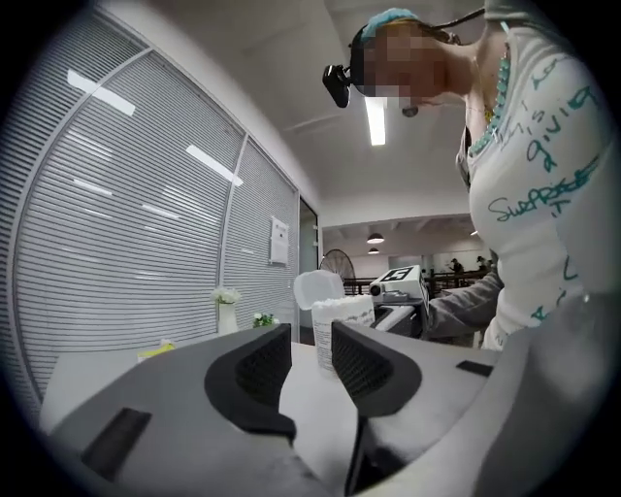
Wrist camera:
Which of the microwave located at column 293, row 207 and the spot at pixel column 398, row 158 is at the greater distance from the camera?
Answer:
Not found.
What's the range from the camera to the container located at column 343, row 309? Measure in meters. Number only.
Answer:
0.13
